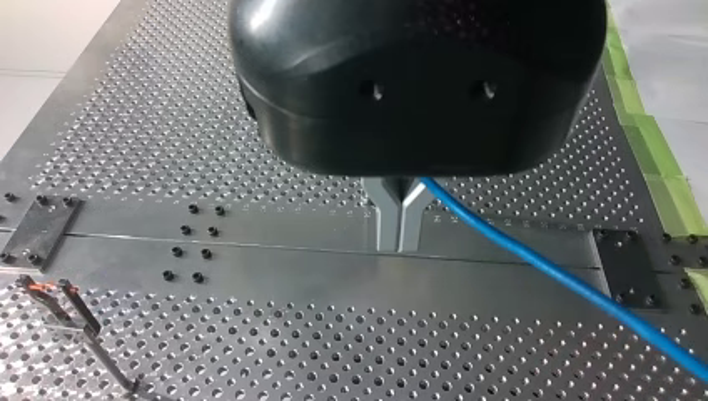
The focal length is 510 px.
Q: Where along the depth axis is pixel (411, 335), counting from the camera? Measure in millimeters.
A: 485 millimeters
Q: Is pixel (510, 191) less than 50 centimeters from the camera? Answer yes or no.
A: No
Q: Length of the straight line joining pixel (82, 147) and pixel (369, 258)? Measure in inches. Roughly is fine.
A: 16 inches
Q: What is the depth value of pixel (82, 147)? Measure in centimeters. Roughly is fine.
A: 64 centimeters
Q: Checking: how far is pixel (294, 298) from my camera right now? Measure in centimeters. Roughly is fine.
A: 51 centimeters
